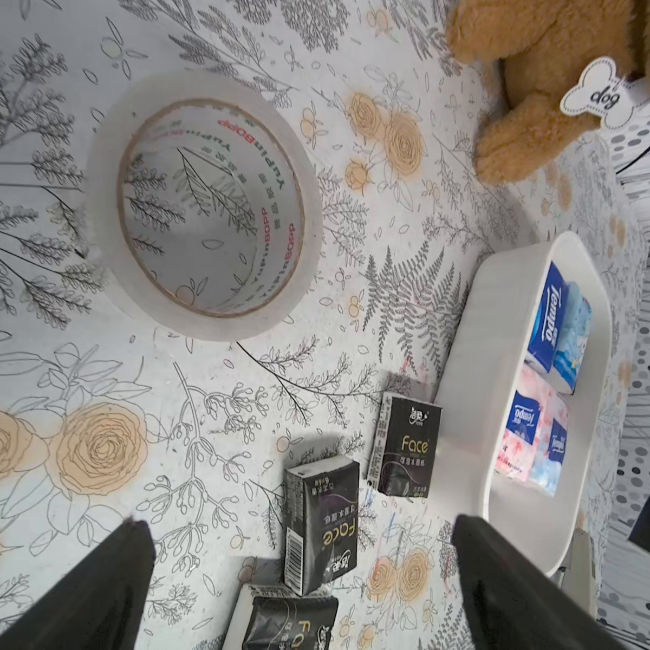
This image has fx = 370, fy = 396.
> The tape roll - up or down from the gripper's centerline in the wrist image? Tell me briefly.
Up, in the camera frame.
> would 400 mm of forward travel leave the gripper short of the tissue packet at x=554, y=292
No.
> Where is the tape roll left-right relative to the gripper fingers, and how far? Measure in mm. Tell me briefly.
About 46 mm to the left.
> Can you tell me the distance from the gripper's fingers to the white storage box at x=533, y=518? Measure in mm. Tell me briefly.
My estimate: 340 mm.
> Along the gripper's pointing direction, how far is the fingertip plane from the tape roll? Measure in mm. Tell me briefly.
132 mm.
> Does the end effector have to travel left to line up with the tissue packet at x=554, y=292?
No.
